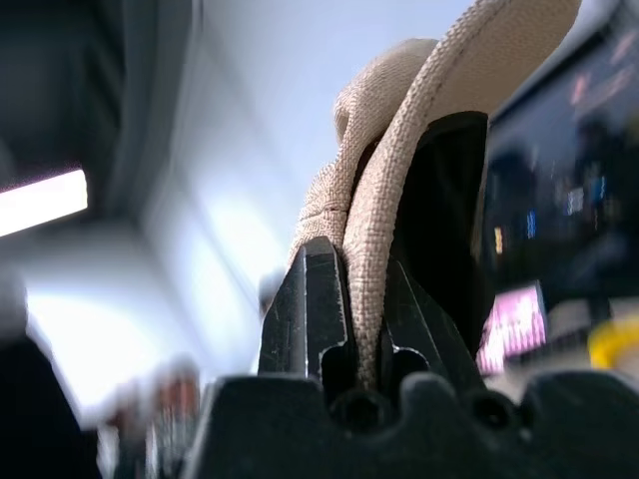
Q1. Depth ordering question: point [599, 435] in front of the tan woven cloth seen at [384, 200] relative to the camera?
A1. yep

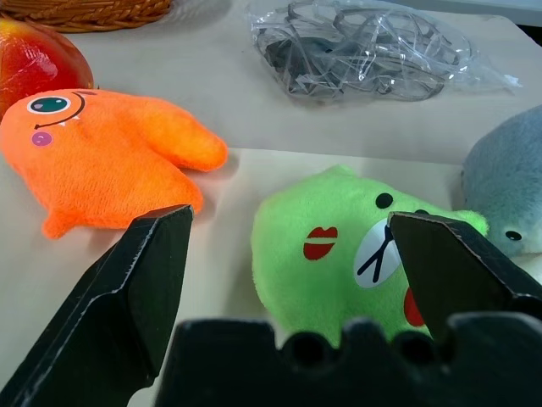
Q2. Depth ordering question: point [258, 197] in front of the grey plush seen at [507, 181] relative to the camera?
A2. nope

